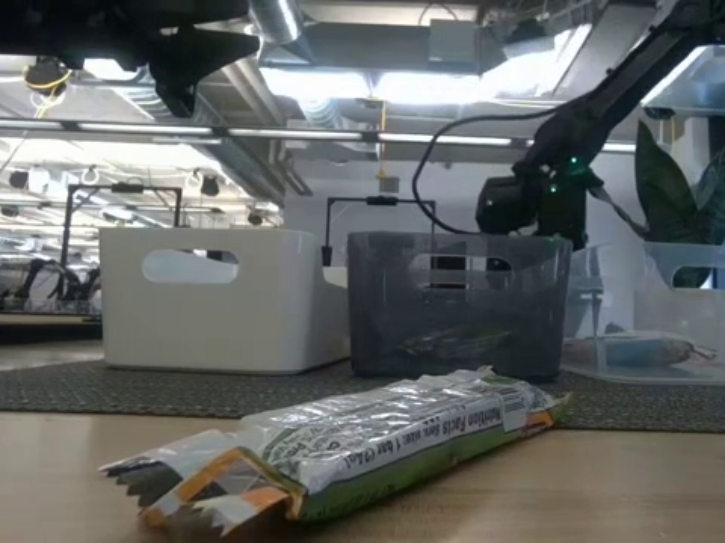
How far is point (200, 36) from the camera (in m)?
0.399
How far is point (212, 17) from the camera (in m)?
0.353
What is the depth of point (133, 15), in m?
0.331
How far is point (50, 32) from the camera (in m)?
0.350
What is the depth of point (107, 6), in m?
0.346
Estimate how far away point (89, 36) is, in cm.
35.5
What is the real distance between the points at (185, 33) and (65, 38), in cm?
8.2
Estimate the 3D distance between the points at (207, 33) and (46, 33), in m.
0.108
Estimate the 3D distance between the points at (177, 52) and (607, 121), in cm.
44.7
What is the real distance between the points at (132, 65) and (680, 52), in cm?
53.2
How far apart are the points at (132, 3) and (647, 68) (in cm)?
49.1
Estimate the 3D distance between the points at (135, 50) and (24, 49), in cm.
7.3
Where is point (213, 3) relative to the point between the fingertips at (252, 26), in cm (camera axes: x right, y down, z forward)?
-1.8, -0.2, -2.8
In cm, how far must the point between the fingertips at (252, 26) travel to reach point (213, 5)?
3.4
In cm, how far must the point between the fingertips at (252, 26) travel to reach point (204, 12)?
4.0
